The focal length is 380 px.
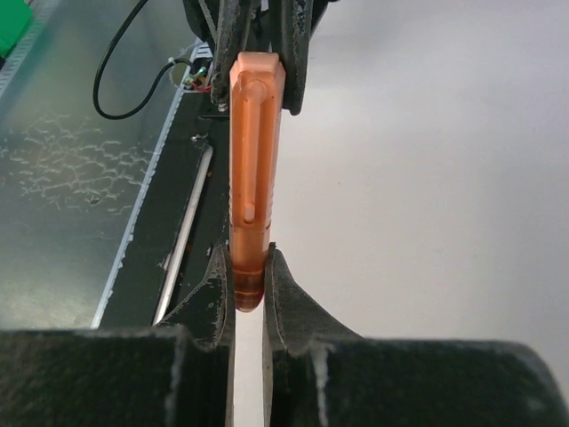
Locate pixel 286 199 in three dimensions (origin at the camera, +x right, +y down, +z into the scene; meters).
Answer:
(0.002, -0.015, 0.417)

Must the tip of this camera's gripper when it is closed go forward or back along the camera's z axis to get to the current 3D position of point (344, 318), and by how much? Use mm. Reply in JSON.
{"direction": "forward", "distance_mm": 200}

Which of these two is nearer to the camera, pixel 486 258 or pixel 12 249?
pixel 486 258

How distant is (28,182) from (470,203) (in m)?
0.539

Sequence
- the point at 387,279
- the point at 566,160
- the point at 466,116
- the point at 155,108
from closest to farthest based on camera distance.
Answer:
the point at 387,279
the point at 566,160
the point at 466,116
the point at 155,108

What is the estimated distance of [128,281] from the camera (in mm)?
399

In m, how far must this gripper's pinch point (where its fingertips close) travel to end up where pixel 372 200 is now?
0.272

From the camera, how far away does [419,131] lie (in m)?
0.429

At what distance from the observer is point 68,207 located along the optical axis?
0.462 meters

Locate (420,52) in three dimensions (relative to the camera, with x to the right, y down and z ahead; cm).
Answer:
(16.5, -19.7, 48.2)

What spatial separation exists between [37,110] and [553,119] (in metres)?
0.676

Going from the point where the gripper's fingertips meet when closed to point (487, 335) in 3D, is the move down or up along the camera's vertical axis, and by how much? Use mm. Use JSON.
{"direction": "down", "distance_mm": 83}

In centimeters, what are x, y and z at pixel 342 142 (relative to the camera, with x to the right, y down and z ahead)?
(6.5, -8.0, 43.8)

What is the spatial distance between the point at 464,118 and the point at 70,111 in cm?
52.8

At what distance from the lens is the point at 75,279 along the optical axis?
41.2 centimetres

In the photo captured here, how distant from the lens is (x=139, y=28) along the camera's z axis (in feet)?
2.004

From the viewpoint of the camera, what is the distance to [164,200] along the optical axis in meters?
0.439

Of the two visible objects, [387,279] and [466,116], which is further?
[466,116]

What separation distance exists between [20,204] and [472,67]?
1.927 feet

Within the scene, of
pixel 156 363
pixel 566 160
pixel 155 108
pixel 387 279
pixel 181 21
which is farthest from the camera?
pixel 181 21

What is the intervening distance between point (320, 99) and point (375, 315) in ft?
0.873

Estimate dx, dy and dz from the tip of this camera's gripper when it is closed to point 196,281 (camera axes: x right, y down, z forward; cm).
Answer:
(-7.7, 5.3, 24.0)

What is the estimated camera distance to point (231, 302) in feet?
0.298

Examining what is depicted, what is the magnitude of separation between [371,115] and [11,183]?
487 millimetres

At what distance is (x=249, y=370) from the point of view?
3.52 inches

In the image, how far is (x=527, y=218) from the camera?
1.195ft

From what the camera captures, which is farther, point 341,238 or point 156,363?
point 341,238
